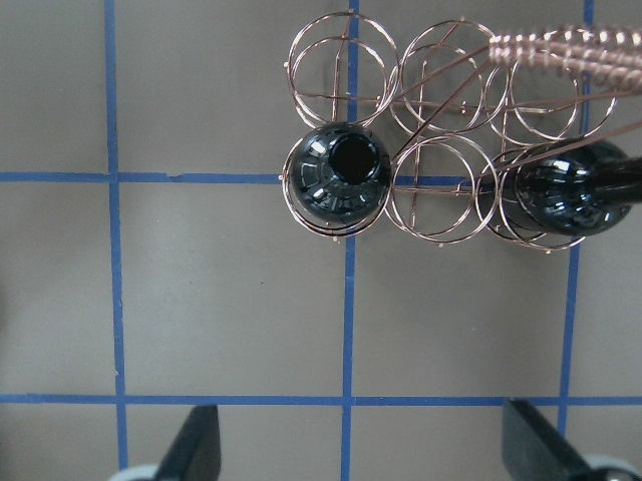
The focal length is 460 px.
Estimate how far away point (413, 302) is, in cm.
49.4
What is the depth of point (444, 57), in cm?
46.8
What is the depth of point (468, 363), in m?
0.502
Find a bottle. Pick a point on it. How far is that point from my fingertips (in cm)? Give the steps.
Where the fingertips would meet: pixel (358, 411), depth ≈ 16.0 cm
Bottle: pixel (339, 170), depth ≈ 22.6 cm
Ahead = object depth − fingertip depth = 22.6 − 16.0 = 6.6 cm
Right of the fingertips ≈ -0.5 cm
Down from the fingertips ≈ -9.3 cm
Straight-line distance = √(ahead² + right² + down²) = √(6.6² + (-0.5)² + (-9.3)²) = 11.4 cm
